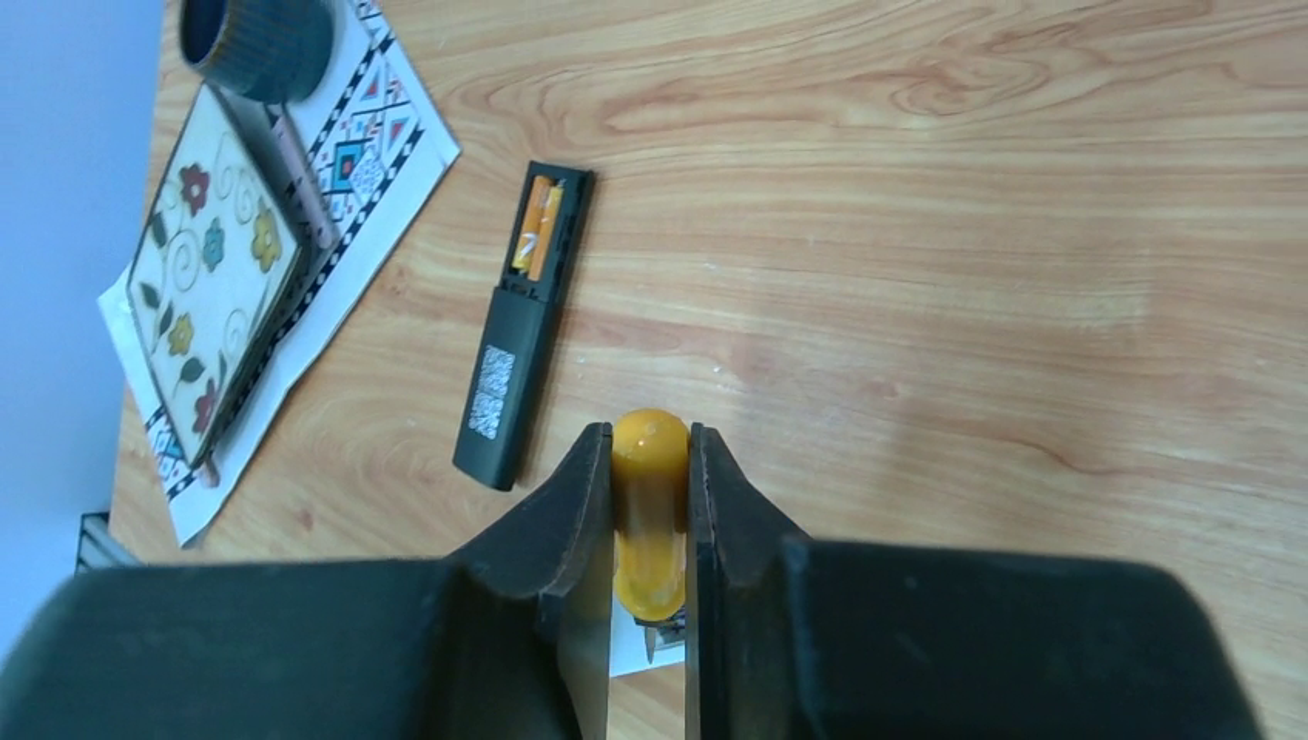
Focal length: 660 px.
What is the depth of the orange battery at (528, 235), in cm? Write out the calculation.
Physical size ≈ 4.4 cm
Edges: (520, 270), (543, 176)
Size in pixels = sqrt((543 - 520)^2 + (270 - 176)^2) = 97 px
Depth = focal length * physical size / size in pixels = 660 * 4.4 / 97 = 29.9 cm
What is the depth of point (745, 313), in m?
0.250
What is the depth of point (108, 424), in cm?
65.6
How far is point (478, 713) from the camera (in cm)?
4.6
